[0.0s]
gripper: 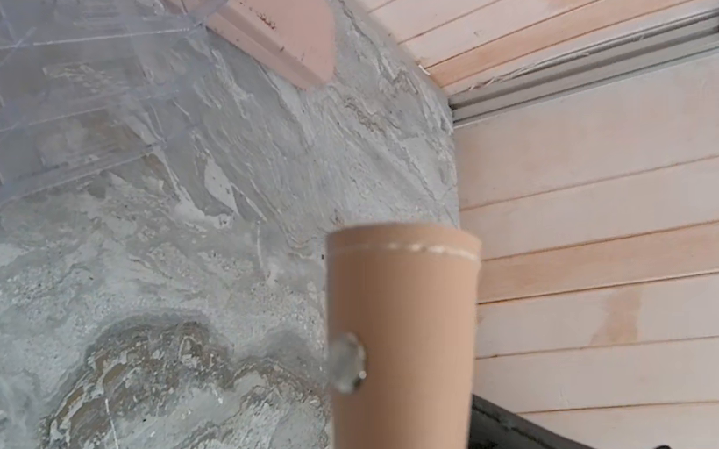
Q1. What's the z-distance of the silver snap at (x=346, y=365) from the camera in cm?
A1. 6.5 cm.

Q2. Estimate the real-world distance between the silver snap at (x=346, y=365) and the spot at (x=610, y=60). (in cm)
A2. 74.8 cm.

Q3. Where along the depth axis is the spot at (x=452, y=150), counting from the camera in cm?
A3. 74.0 cm.

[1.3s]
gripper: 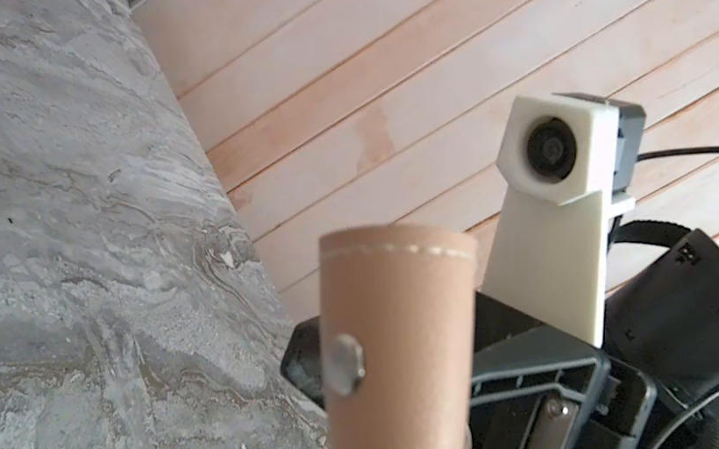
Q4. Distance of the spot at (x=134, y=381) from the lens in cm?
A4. 42.3 cm.

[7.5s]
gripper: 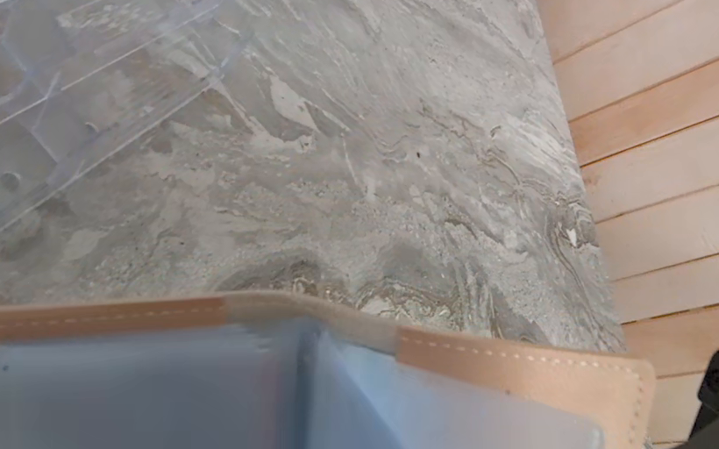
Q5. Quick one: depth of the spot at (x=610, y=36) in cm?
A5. 66.4 cm.

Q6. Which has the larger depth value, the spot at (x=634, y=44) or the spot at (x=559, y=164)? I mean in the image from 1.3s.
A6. The spot at (x=634, y=44).

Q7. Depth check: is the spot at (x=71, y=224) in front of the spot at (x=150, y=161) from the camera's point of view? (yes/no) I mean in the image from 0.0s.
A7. Yes.

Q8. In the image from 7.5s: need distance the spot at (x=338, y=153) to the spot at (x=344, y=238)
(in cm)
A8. 4.8 cm.

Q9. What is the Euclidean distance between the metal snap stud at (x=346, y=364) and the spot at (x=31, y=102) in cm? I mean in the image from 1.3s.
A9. 48.1 cm.

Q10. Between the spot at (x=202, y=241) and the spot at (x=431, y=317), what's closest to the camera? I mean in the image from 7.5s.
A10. The spot at (x=202, y=241).

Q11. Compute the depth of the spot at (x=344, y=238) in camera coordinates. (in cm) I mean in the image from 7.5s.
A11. 33.5 cm.

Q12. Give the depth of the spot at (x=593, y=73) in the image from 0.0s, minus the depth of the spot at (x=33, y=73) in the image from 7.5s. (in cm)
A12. 48.8 cm.

